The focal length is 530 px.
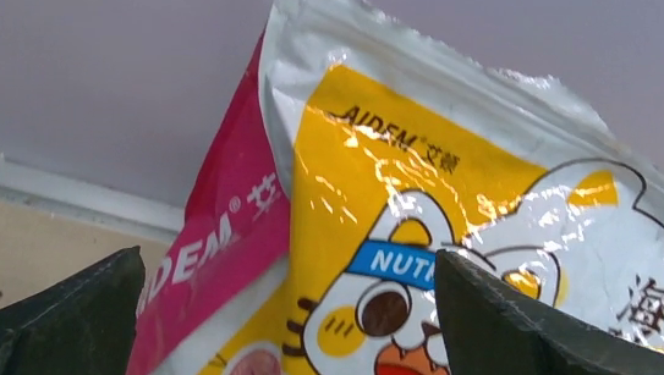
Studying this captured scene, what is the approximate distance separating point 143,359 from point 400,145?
0.173 m

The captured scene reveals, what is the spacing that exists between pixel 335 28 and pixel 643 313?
190 millimetres

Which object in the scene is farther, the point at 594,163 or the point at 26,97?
the point at 26,97

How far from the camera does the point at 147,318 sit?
278mm

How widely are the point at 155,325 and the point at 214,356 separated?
0.152 feet

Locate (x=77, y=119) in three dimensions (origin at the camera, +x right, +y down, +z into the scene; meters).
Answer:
(-0.165, -0.044, 0.333)

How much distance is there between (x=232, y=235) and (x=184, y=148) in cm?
12.8

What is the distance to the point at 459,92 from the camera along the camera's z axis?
0.203 meters

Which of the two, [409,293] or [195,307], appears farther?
[195,307]

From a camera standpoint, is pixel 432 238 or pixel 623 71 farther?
pixel 623 71

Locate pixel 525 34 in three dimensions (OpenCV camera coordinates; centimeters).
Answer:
(8.3, -6.6, 22.6)

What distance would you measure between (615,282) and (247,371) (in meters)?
0.170

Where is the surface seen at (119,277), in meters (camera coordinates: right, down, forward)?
(-0.052, 0.022, 0.126)

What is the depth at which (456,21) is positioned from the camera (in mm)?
224

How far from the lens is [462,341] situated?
0.399 ft

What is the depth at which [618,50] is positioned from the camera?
22.7cm

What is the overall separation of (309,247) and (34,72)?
8.10 inches

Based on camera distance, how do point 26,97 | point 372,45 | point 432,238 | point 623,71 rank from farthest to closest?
point 26,97
point 623,71
point 432,238
point 372,45

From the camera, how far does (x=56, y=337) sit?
0.095 metres

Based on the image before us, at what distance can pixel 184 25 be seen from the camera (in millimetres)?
246

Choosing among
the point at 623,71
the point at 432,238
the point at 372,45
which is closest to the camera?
the point at 372,45

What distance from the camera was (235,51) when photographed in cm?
26.0

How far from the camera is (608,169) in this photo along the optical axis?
0.740ft
